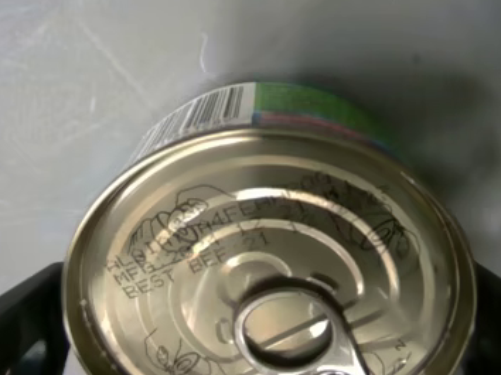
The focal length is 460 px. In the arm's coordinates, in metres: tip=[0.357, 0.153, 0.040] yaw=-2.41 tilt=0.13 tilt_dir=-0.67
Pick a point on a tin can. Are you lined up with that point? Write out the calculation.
Tin can: pixel (266, 200)
Going straight down, the gripper lands at: (260, 286)
Offset right in the picture: about 0.001 m
Offset up in the picture: about 0.028 m
Picture right, in the arm's axes = (cos(yaw), sin(yaw)) = (cos(-2.41), sin(-2.41)) = (-0.744, -0.668)
Picture up, in the arm's axes = (-sin(yaw), cos(yaw)) = (0.668, -0.744)
Move = offset right * picture right + offset up * picture up = 0.001 * (-0.744, -0.668) + 0.028 * (0.668, -0.744) = (0.018, -0.021) m
Goal = tip + move = (0.357, 0.153) + (0.018, -0.021) = (0.375, 0.132) m
Distance to move = sqrt(0.018^2 + (-0.021)^2) = 0.028 m
Lined up (within 0.02 m)? 0.028 >= 0.02, so no
